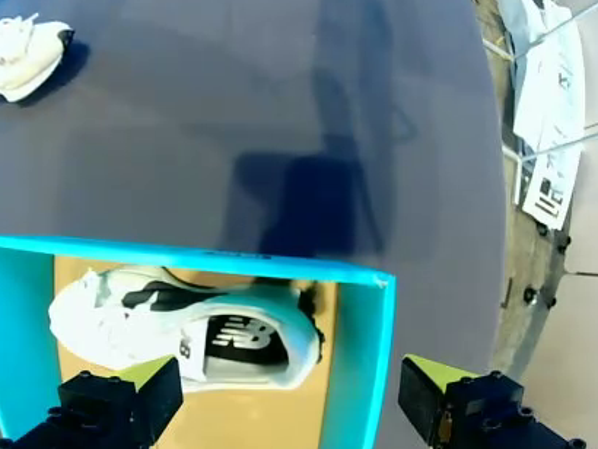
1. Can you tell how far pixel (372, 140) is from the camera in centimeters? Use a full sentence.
The depth of pixel (372, 140) is 35.0 centimetres.
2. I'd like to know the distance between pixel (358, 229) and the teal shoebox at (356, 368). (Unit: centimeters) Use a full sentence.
The segment joining pixel (358, 229) and the teal shoebox at (356, 368) has a length of 15.5 centimetres.
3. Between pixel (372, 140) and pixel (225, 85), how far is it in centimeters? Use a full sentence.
A string stretched from pixel (225, 85) to pixel (372, 140) would measure 18.9 centimetres.
